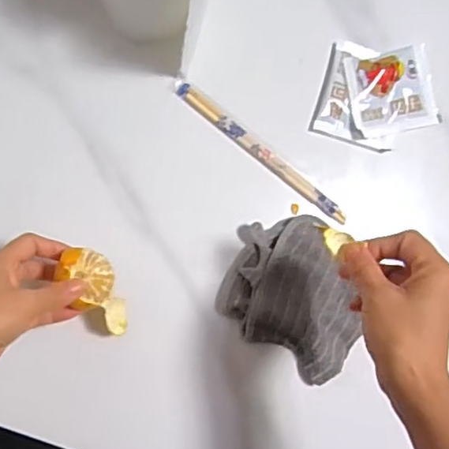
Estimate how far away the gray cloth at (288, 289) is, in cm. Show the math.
Edge pixels: (307, 214), (307, 385)
True span ≈ 15.7 cm
Apparent span = 385 − 214 = 171 px
Focal length ≈ 570 px
Depth = focal length × true span / apparent span = 570 × 15.7 / 171 = 52.3 cm
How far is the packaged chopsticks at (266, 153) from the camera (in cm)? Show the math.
Edge pixels: (176, 83), (345, 223)
True span ≈ 20.4 cm
Apparent span = √((345 − 176)² + (223 − 83)²) = 219 px
Depth = focal length × true span / apparent span = 570 × 20.4 / 219 = 53.1 cm
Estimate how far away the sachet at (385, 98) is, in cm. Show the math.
Edge pixels: (349, 102), (432, 85)
True span ≈ 8.0 cm
Apparent span = √((432 − 349)² + (102 − 85)²) = 85 px
Depth = focal length × true span / apparent span = 570 × 8.0 / 85 = 53.6 cm
